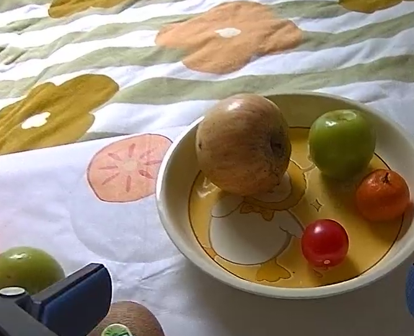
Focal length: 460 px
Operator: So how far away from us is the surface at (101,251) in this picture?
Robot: 33.8 cm
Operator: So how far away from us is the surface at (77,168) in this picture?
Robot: 40.9 cm
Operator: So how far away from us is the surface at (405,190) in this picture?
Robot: 30.3 cm
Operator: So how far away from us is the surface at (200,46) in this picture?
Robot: 88.3 cm
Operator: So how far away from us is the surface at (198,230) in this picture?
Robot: 33.4 cm
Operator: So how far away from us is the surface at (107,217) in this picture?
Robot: 36.3 cm
